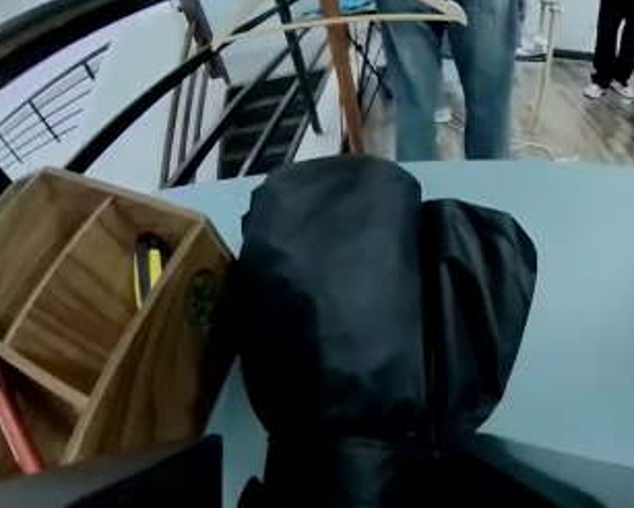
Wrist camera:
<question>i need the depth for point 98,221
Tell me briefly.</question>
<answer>Maybe 16.1 centimeters.</answer>
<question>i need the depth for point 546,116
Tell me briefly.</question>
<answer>Maybe 161.3 centimeters.</answer>
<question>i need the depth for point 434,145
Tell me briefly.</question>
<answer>Maybe 101.5 centimeters.</answer>
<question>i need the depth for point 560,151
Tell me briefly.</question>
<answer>Maybe 142.1 centimeters.</answer>
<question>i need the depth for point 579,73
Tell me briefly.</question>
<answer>Maybe 180.4 centimeters.</answer>
